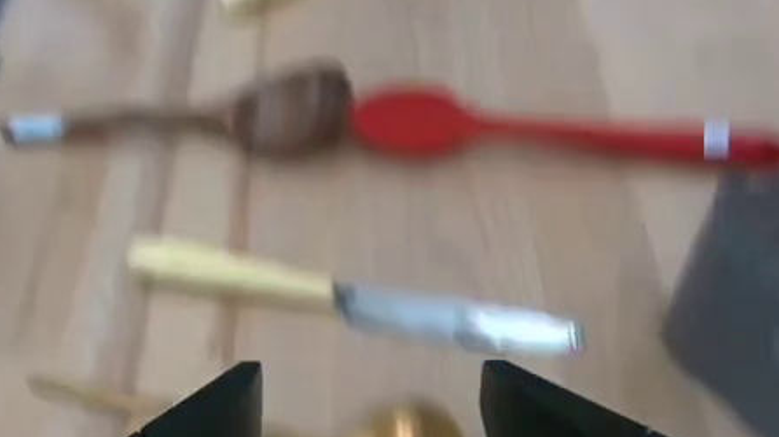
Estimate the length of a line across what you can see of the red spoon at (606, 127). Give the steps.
Actual size ≈ 19.6 cm
Endpoints: (353, 119), (775, 134)
Apparent size = √((775 − 353)² + (134 − 119)²) = 422 px
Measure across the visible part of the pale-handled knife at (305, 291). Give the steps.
Actual size ≈ 21.5 cm
Endpoints: (127, 256), (580, 346)
Apparent size = √((580 − 127)² + (346 − 256)²) = 462 px
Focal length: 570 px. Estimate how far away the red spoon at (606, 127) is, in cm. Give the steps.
Depth = focal length × actual size / apparent size = 570 × 19.6 / 422 = 26.5 cm
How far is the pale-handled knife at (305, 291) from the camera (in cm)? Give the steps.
Depth = focal length × actual size / apparent size = 570 × 21.5 / 462 = 26.5 cm
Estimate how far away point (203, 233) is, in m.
0.300
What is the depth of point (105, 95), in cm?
37.3
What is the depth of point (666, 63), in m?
0.288
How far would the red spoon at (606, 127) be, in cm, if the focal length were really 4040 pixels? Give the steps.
Depth = focal length × actual size / apparent size = 4040 × 19.6 / 422 = 187.6 cm
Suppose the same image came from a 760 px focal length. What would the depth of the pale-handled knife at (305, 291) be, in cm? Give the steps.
Depth = focal length × actual size / apparent size = 760 × 21.5 / 462 = 35.4 cm
